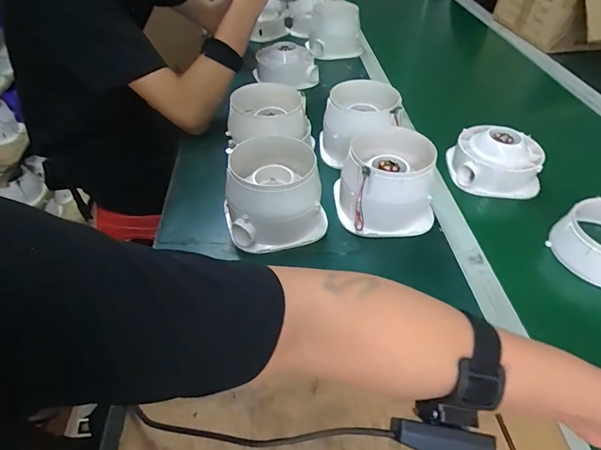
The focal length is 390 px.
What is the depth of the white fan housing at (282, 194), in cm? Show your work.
Edges: (273, 136), (273, 252)
Physical size: about 15.6 cm
Apparent size = 252 - 136 = 116 px
Distance = focal length * physical size / apparent size = 390 * 15.6 / 116 = 52.4 cm
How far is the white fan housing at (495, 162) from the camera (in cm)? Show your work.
Edges: (445, 159), (545, 159)
Physical size: about 16.2 cm
Apparent size = 545 - 445 = 100 px
Distance = focal length * physical size / apparent size = 390 * 16.2 / 100 = 63.2 cm
